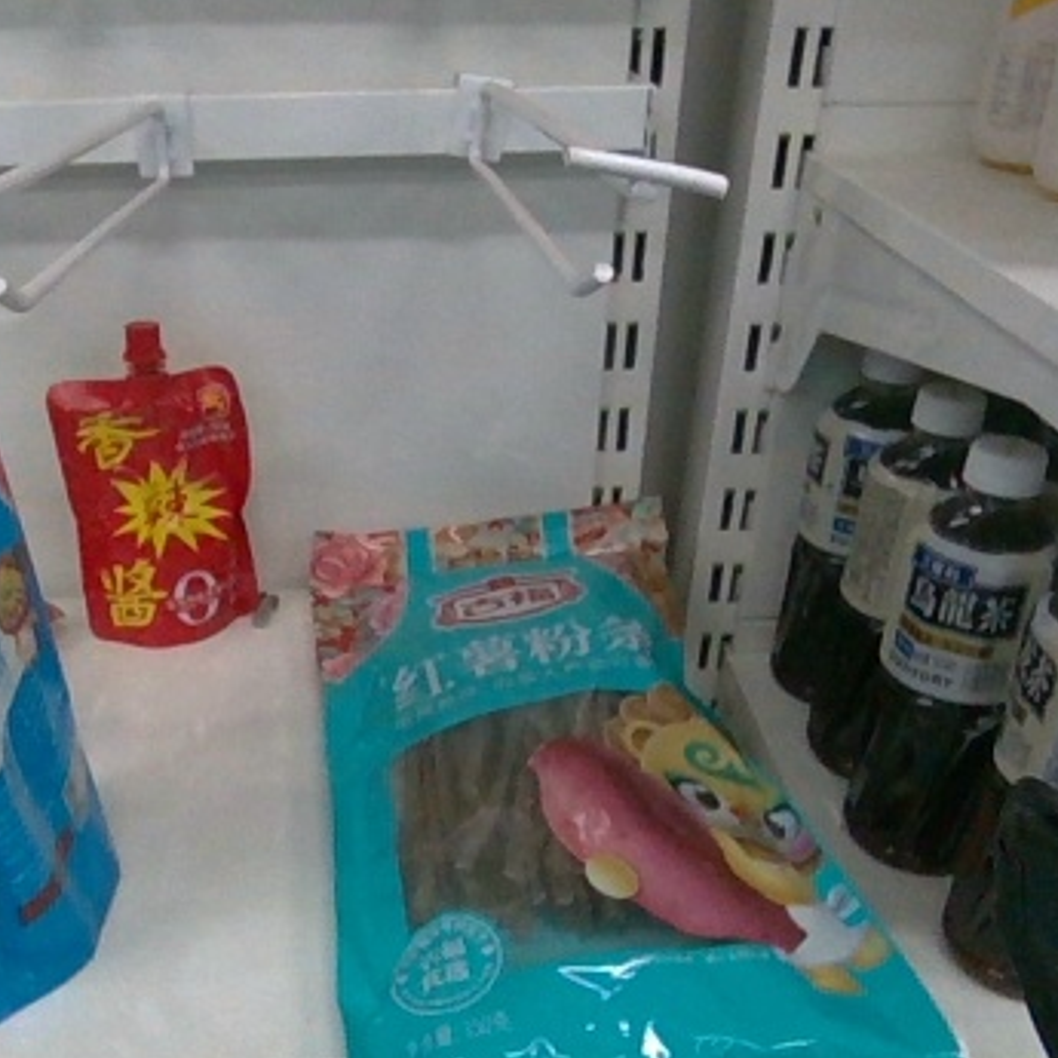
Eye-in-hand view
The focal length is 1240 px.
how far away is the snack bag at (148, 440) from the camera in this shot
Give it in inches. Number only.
25.0

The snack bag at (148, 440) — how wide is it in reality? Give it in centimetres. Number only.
9.5

